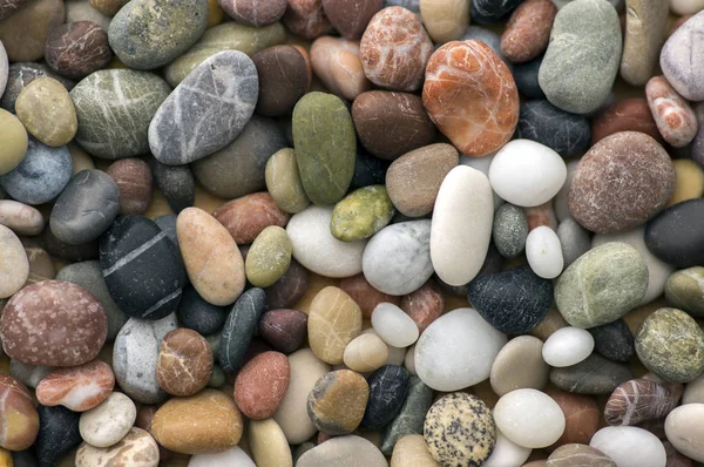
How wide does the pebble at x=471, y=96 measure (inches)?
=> Around 1.2 in.
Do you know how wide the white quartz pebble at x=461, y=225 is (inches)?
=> Around 0.8 in.
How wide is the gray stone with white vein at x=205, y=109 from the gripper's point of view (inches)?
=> Around 1.0 in.
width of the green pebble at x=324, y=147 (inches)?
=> Around 0.8 in.
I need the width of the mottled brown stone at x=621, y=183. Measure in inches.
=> Around 1.2 in.
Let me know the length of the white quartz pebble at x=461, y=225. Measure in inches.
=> Around 1.6 in.
